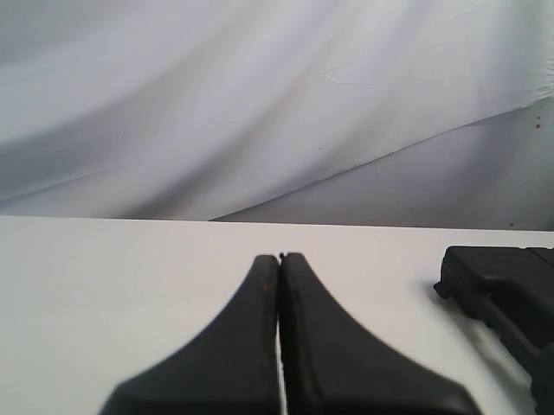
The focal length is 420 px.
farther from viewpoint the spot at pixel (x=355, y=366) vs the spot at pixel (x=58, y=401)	the spot at pixel (x=58, y=401)
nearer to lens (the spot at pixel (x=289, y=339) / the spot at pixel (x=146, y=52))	the spot at pixel (x=289, y=339)
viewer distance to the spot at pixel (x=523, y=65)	34.8 inches
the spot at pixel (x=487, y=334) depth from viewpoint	18.6 inches
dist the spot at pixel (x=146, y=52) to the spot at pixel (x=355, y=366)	32.5 inches
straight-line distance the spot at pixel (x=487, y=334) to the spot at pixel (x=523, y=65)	25.4 inches
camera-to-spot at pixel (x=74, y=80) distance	31.6 inches
